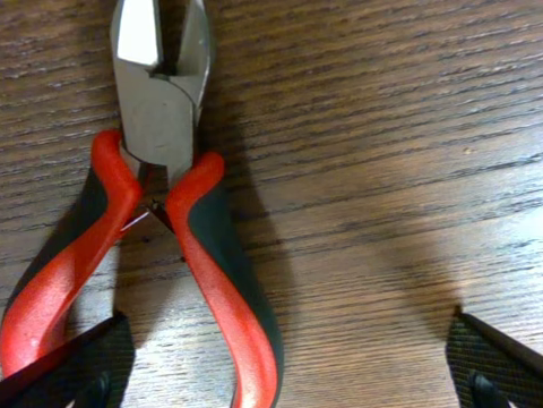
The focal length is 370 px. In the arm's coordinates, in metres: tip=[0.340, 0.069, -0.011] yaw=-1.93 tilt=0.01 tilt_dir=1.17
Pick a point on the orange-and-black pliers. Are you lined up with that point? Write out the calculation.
Orange-and-black pliers: at (160, 98)
Spot straight below the gripper: (288, 334)
Offset right in the image: about -0.022 m
Offset up in the image: about 0.061 m
Image right, in the arm's axes = (cos(yaw), sin(yaw)) = (cos(-1.93), sin(-1.93)) = (-0.352, -0.936)
Image up, in the arm's axes = (-sin(yaw), cos(yaw)) = (0.936, -0.352)
Move = offset right * image right + offset up * image up = -0.022 * (-0.352, -0.936) + 0.061 * (0.936, -0.352) = (0.065, -0.001) m
Target = tip + move = (0.340, 0.069) + (0.065, -0.001) = (0.405, 0.068) m
Length of the move = sqrt(0.065^2 + (-0.001)^2) = 0.065 m
Lined up (within 0.02 m)? 0.065 >= 0.02, so no
